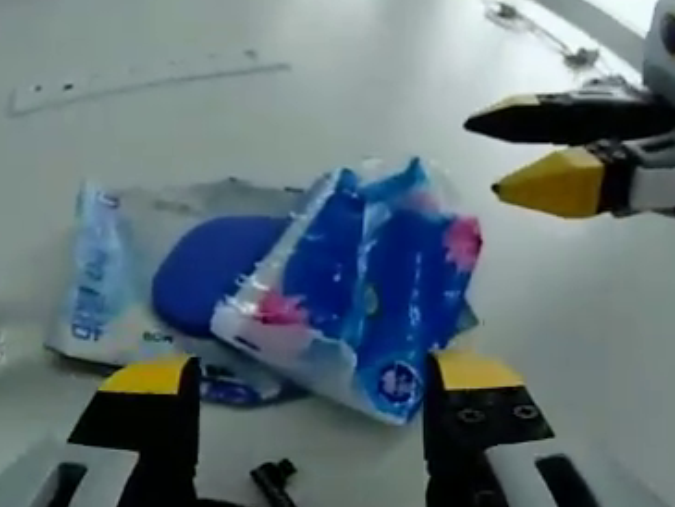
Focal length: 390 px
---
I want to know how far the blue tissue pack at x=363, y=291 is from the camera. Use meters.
~0.176 meters.
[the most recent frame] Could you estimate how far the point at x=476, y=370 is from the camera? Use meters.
~0.103 meters.
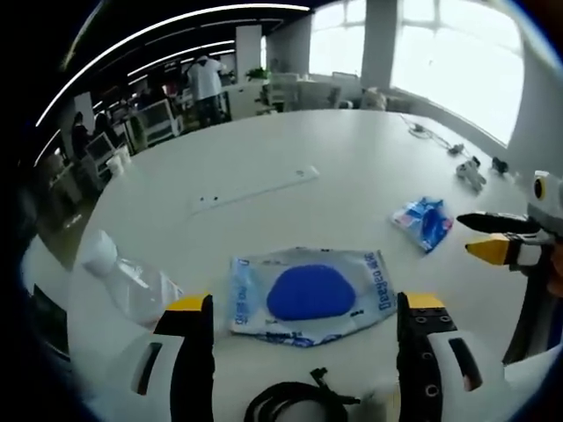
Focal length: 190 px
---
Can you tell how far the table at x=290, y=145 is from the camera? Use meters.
~0.542 meters.
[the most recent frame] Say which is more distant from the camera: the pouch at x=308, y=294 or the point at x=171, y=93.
The point at x=171, y=93.
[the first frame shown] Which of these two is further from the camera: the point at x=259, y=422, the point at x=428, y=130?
The point at x=428, y=130.
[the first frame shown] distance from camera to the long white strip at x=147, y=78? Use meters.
~0.312 meters.
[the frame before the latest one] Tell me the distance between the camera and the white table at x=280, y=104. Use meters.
~0.328 meters.
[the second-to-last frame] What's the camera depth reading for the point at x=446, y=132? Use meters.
~0.365 meters.
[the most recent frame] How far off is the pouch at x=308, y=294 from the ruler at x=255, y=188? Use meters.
~0.254 meters.
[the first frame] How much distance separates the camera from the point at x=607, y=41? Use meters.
~1.492 meters.
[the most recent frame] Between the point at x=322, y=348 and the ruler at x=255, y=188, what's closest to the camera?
The point at x=322, y=348.
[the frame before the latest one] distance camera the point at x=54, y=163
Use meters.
~0.226 meters.
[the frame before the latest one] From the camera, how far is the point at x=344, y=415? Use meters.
~0.182 meters.
